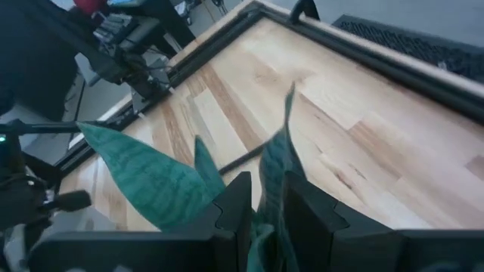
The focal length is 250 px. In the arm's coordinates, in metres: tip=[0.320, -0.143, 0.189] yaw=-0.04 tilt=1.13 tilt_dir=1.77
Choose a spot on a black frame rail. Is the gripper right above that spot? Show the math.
Black frame rail: pixel (444, 93)
Where the gripper would land: below the image
Offset right in the image: about 0.163 m
Offset up in the image: about 0.172 m
Image right, in the arm's axes = (cos(yaw), sin(yaw)) = (cos(-0.04), sin(-0.04)) = (0.999, -0.040)
Image up, in the arm's axes = (-sin(yaw), cos(yaw)) = (0.040, 0.999)
Move = offset right * image right + offset up * image up = 0.163 * (0.999, -0.040) + 0.172 * (0.040, 0.999) = (0.170, 0.165) m
Goal = tip + move = (0.320, -0.143) + (0.170, 0.165) = (0.490, 0.022) m
Distance to move = sqrt(0.170^2 + 0.165^2) = 0.237 m
Lined up (within 0.02 m)? 0.237 >= 0.02, so no
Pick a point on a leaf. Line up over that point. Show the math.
Leaf: pixel (162, 185)
Where the gripper would land: below the image
Offset right in the image: about -0.074 m
Offset up in the image: about 0.021 m
Image right, in the arm's axes = (cos(yaw), sin(yaw)) = (cos(-0.04), sin(-0.04)) = (0.999, -0.040)
Image up, in the arm's axes = (-sin(yaw), cos(yaw)) = (0.040, 0.999)
Move = offset right * image right + offset up * image up = -0.074 * (0.999, -0.040) + 0.021 * (0.040, 0.999) = (-0.073, 0.024) m
Goal = tip + move = (0.320, -0.143) + (-0.073, 0.024) = (0.247, -0.119) m
Distance to move = sqrt((-0.073)^2 + 0.024^2) = 0.077 m
Lined up before moving (within 0.02 m)? 0.077 >= 0.02, so no
